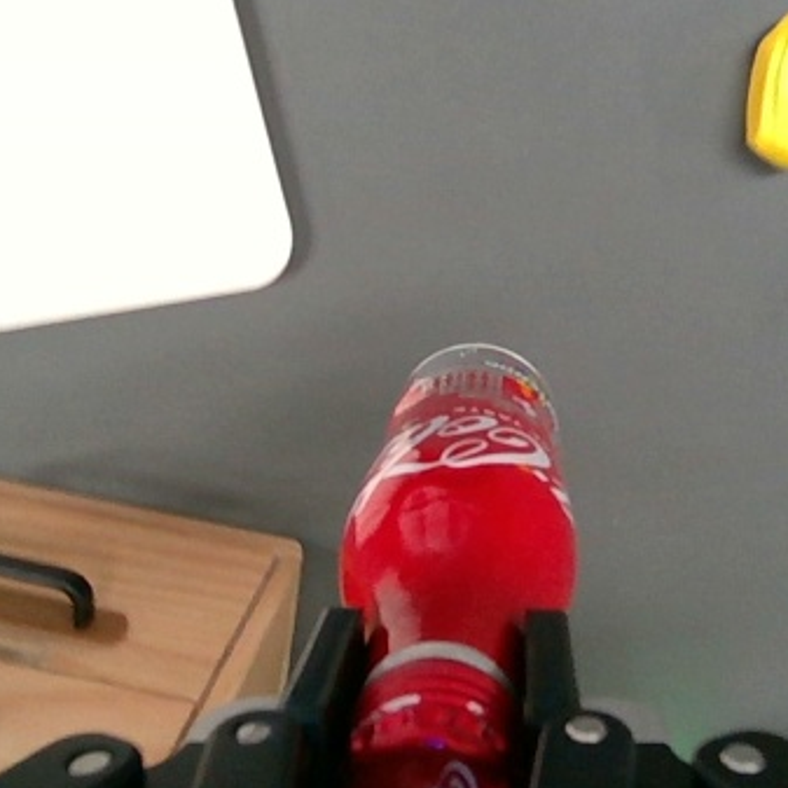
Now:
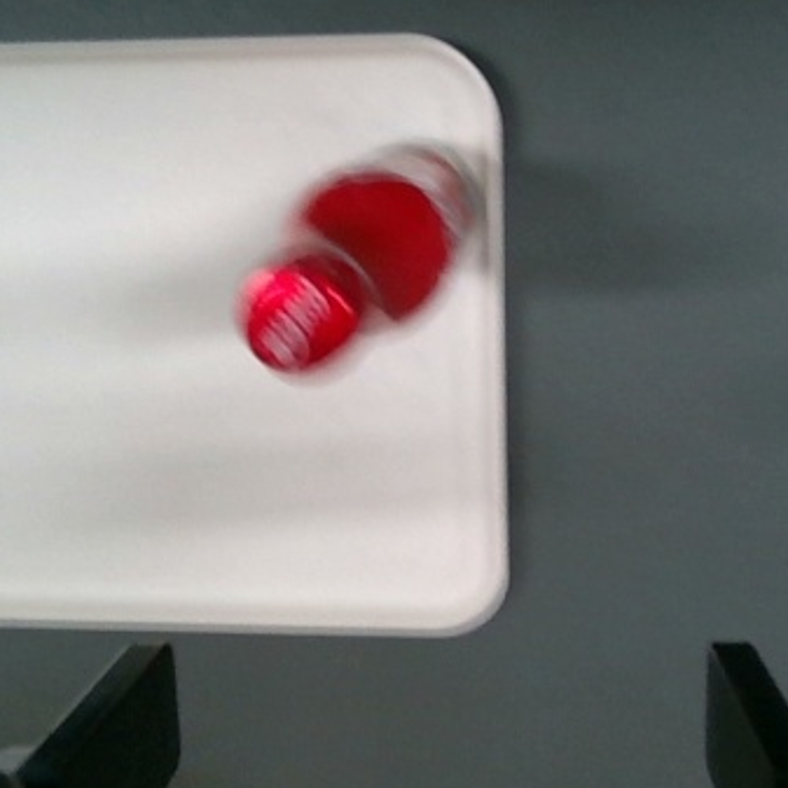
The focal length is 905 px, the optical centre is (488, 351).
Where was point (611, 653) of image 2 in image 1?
[395, 292]
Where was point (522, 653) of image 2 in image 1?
[330, 303]
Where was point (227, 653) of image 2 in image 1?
[118, 341]
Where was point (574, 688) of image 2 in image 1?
[375, 327]
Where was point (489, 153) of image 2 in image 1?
out of view
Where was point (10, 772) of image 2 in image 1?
on the gripper
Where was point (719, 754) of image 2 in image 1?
on the gripper
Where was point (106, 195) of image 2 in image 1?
out of view
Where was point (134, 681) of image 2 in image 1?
on the gripper
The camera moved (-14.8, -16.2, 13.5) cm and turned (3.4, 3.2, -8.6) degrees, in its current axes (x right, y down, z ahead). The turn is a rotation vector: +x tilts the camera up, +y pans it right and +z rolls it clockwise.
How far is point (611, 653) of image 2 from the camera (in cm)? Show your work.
Same point in image 1: (395, 292)
Lens distortion: small
Corrected for the turn = (395, 292) rotated by (-3.4, -3.2, 8.6) degrees = (350, 328)
Disparity in y = 328 - 653 = -325 px
Pixels from centre = 328 - 351 = -23 px
Depth = (focal length · move down - pixels from centre · move ahead) / disparity = (905 · (-16.2) - (-23) · 13.5) / (-325) = (-14661 - (-310.5)) / (-325) = -14350.5 / (-325) = 44.2 cm
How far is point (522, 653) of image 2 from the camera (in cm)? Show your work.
Same point in image 1: (330, 303)
Lens distortion: small
Corrected for the turn = (330, 303) rotated by (-3.4, -3.2, 8.6) degrees = (283, 329)
Disparity in y = 329 - 653 = -324 px
Pixels from centre = 329 - 351 = -22 px
Depth = (focal length · move down - pixels from centre · move ahead) / disparity = (905 · (-16.2) - (-22) · 13.5) / (-324) = (-14661 - (-297)) / (-324) = -14364 / (-324) = 44.3 cm
